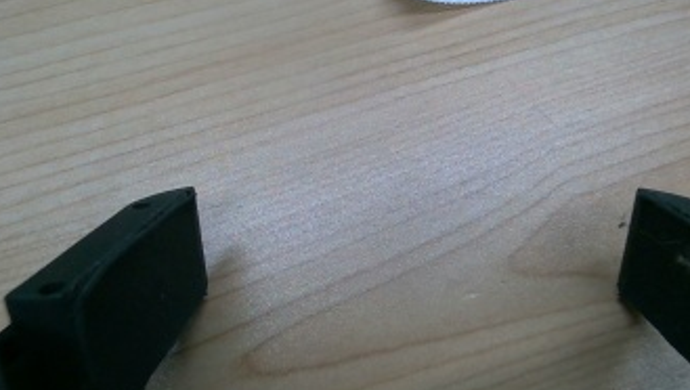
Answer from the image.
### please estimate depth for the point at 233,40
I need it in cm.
The camera is 13.1 cm from the point at 233,40.

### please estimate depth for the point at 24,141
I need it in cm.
The camera is 11.9 cm from the point at 24,141.

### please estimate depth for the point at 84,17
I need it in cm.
The camera is 13.7 cm from the point at 84,17.

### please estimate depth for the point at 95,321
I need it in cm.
The camera is 6.1 cm from the point at 95,321.

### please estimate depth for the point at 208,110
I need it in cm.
The camera is 12.1 cm from the point at 208,110.

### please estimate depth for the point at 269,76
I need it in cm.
The camera is 12.5 cm from the point at 269,76.

